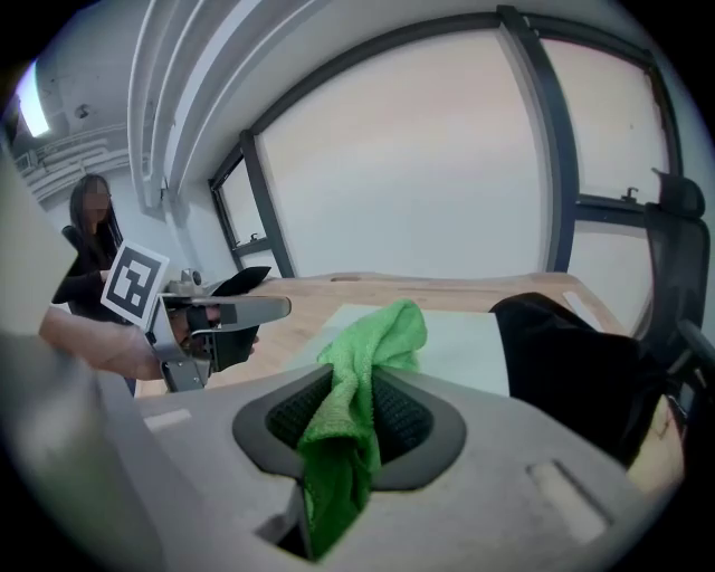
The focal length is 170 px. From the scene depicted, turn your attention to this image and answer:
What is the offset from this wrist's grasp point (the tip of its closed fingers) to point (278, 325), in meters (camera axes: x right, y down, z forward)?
(-0.181, 0.051, 0.288)

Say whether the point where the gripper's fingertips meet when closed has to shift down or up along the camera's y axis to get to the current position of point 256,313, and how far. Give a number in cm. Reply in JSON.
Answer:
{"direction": "up", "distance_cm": 2.3}

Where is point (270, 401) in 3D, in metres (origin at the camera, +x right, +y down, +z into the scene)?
(-0.033, 0.047, 0.055)

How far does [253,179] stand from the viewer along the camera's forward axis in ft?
3.28

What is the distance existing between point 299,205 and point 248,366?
1.02 meters

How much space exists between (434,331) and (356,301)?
0.24 m

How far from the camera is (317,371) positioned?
0.296 feet

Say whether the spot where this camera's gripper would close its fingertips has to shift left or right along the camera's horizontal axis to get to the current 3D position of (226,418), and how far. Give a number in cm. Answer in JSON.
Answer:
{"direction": "left", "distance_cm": 3.7}

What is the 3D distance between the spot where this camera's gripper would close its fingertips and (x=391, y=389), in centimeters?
4.0

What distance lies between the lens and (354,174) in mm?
766

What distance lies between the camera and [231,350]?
0.17m

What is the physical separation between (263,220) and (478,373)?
140.3 centimetres

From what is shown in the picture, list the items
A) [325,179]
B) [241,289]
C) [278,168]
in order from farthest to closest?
1. [278,168]
2. [325,179]
3. [241,289]

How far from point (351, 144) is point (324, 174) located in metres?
0.22

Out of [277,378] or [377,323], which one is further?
[377,323]

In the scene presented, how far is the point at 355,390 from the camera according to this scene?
0.09m

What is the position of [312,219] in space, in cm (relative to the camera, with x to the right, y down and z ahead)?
(-27.0, -41.4, 103.1)

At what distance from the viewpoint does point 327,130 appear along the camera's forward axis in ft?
2.29

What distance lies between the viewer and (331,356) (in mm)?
101

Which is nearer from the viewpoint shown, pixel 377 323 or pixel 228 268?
pixel 377 323

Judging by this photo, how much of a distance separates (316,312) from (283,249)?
1.01m

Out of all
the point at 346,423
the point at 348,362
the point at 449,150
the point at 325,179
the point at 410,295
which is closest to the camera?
the point at 346,423

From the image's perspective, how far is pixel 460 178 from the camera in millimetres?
556

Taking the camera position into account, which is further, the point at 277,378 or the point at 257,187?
the point at 257,187

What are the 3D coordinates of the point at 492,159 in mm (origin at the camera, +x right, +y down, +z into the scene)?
(536, -486, 458)

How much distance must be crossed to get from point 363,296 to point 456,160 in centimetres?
66.4

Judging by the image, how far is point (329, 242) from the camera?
1.05 meters
